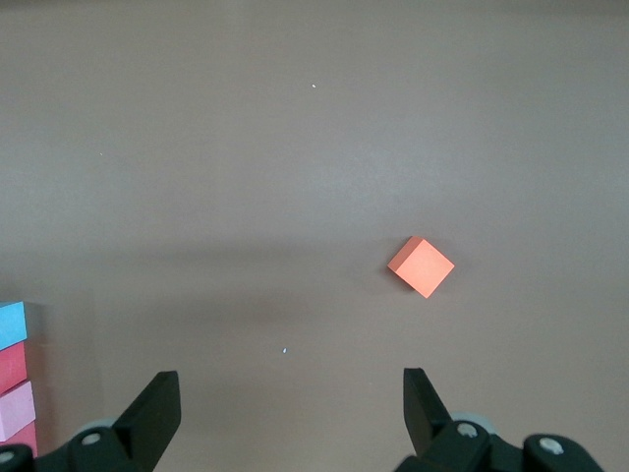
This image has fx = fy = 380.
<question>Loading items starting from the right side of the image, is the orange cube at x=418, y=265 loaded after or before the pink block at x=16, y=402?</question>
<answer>before</answer>
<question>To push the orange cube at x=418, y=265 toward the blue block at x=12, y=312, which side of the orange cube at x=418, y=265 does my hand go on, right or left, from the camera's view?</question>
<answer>right</answer>
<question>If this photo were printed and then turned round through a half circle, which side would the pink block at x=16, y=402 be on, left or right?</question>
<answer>right</answer>
